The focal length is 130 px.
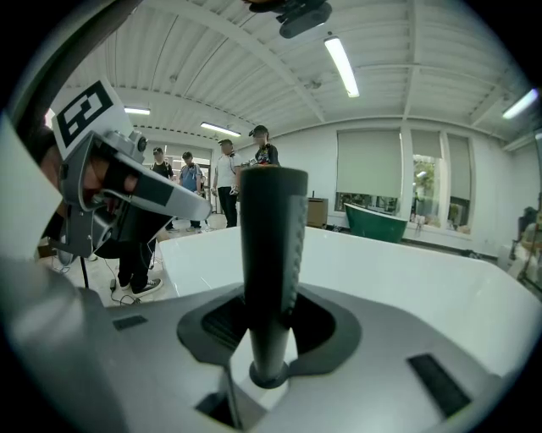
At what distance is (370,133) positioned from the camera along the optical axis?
7.255 ft

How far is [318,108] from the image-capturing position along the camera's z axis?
2.19m

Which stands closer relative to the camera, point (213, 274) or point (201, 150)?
point (213, 274)

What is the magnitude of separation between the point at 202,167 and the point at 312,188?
12.764 ft

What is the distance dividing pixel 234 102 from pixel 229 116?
467mm

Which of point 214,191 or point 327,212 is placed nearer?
point 214,191

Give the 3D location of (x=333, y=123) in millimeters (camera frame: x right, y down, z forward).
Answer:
(1541, -2380, 2633)

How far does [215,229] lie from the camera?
266.6 cm

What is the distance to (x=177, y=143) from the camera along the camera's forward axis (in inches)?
127.02

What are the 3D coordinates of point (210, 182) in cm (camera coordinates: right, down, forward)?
(-231.8, -134.2, 445.7)

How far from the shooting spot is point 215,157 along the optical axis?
428.3cm

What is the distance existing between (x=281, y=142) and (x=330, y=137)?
4.830 feet

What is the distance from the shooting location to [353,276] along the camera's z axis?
326mm

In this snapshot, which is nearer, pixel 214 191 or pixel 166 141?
pixel 214 191

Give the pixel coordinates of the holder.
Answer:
(268,377)

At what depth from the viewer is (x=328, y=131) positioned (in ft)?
9.04

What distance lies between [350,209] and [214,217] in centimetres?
368.1

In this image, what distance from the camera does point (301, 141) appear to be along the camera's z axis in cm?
321.3
